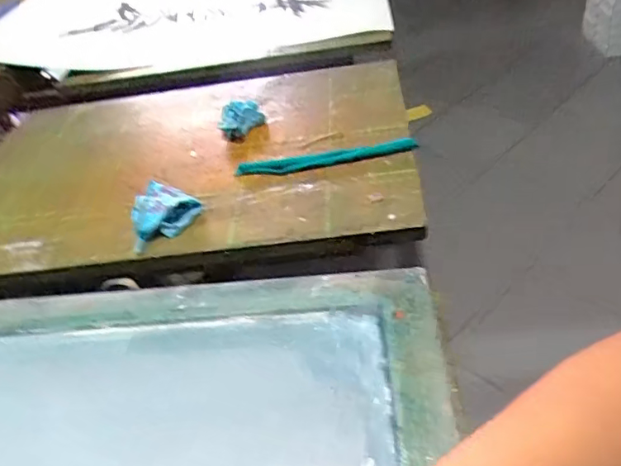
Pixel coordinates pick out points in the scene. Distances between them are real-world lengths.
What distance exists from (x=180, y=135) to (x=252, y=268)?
10.63 inches

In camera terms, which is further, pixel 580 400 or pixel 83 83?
pixel 83 83

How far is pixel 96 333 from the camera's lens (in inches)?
17.13

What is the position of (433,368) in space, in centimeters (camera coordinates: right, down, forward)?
(8.4, 9.3, 37.3)

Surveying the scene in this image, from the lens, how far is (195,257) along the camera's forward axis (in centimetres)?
56.5

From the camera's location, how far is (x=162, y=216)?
587 mm

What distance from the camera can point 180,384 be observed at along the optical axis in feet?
1.276

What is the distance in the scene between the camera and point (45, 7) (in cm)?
157.9

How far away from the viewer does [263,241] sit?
0.554m

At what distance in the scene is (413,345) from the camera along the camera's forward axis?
15.30 inches

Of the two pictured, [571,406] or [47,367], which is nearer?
[571,406]

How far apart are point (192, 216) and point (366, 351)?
0.282 meters

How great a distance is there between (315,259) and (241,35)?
32.13 inches

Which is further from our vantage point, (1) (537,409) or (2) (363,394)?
(2) (363,394)

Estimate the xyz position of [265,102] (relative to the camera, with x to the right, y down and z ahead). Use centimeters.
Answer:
(-6.3, -18.5, 77.9)

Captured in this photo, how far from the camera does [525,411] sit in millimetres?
293

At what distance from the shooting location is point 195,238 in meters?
0.569

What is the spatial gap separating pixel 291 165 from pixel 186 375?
30.4 cm

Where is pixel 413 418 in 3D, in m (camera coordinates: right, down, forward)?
(0.066, 0.119, 0.347)

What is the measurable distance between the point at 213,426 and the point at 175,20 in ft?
3.422

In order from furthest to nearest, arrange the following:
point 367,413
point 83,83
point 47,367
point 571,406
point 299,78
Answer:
point 83,83
point 299,78
point 47,367
point 367,413
point 571,406

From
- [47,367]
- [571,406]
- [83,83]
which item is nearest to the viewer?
[571,406]

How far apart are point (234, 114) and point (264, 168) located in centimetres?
12.8
